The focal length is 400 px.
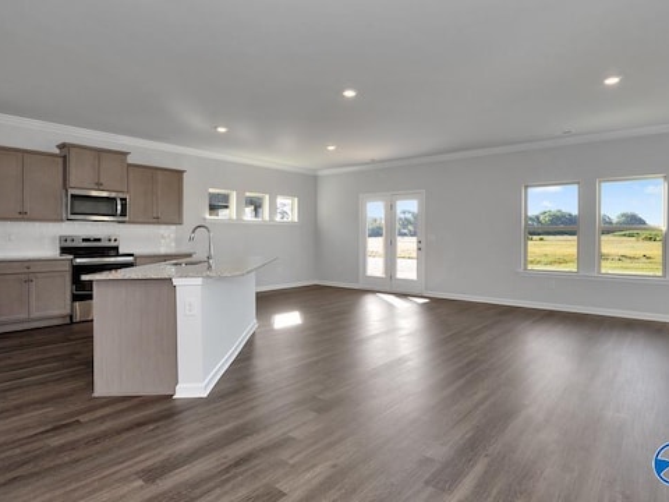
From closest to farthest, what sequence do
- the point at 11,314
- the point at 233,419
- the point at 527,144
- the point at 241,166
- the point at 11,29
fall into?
the point at 233,419
the point at 11,29
the point at 11,314
the point at 527,144
the point at 241,166

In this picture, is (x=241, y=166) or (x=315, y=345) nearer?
(x=315, y=345)

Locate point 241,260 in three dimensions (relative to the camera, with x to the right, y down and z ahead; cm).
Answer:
(-105, 10, 472)

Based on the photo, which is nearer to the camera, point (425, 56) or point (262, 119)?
point (425, 56)

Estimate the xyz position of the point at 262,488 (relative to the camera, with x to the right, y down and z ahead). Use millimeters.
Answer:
(-330, 1123, 1923)

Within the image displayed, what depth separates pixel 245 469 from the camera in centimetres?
210

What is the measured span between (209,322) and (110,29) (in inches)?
91.3

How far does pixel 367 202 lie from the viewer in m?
8.67

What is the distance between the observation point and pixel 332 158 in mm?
7797

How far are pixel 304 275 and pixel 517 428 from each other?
721cm

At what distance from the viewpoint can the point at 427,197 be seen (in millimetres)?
7630

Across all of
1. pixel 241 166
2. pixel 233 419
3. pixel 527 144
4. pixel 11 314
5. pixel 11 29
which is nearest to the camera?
pixel 233 419

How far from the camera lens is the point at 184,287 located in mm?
3046

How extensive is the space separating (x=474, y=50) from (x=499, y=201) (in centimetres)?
394

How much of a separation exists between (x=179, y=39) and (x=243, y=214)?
5.01 metres

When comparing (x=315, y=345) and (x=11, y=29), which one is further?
(x=315, y=345)

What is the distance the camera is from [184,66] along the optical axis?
3745 millimetres

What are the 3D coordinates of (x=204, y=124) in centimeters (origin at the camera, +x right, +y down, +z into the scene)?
(-176, -173, 567)

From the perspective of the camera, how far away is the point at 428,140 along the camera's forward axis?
6.23 m

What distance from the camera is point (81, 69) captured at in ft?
12.9

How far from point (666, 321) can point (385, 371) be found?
175 inches

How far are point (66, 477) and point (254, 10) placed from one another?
293 centimetres

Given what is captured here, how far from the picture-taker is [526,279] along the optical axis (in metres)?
6.35
